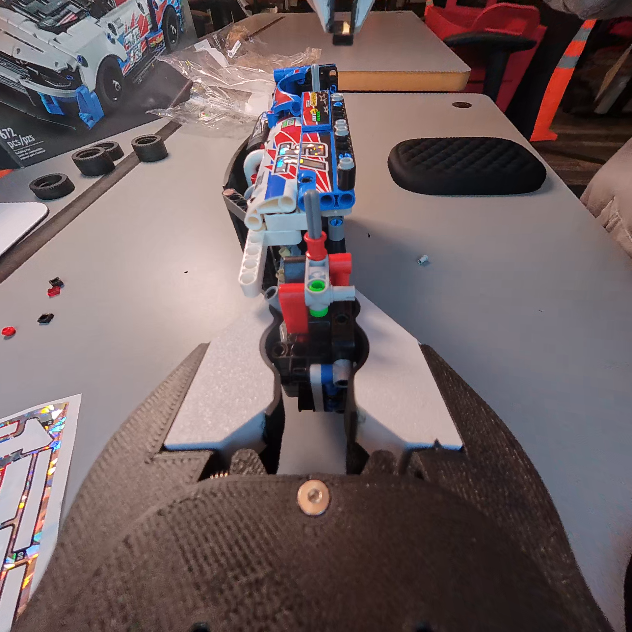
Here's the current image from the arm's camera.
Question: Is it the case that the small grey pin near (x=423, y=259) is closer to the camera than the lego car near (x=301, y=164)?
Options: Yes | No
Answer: No

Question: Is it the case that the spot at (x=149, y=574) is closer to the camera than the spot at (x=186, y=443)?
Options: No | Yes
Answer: Yes

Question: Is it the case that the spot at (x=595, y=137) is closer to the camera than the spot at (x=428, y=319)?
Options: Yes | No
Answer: No

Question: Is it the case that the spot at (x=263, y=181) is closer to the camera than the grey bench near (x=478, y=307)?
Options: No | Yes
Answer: Yes

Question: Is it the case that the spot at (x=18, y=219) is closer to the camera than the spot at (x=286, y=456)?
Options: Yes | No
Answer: No

